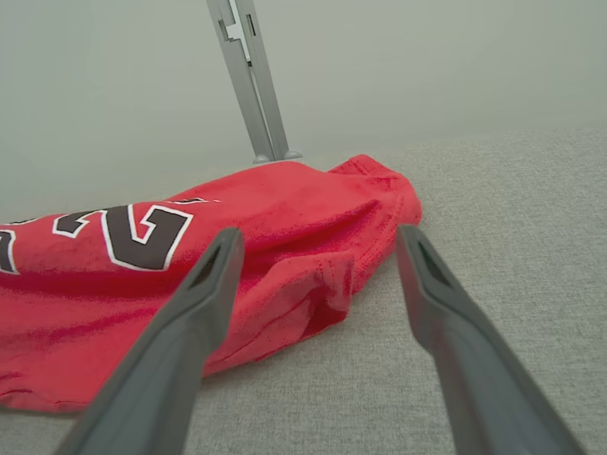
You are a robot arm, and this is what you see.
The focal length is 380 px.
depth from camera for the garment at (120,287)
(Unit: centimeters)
Approximately 22.6 cm.
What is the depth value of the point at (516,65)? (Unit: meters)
Approximately 0.627 m.
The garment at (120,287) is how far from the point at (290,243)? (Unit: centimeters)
Approximately 10.4 cm.
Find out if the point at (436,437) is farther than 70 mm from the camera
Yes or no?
Yes.
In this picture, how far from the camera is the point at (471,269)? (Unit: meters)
Approximately 0.236 m.
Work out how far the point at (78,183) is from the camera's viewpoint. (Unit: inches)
Approximately 33.7 in.
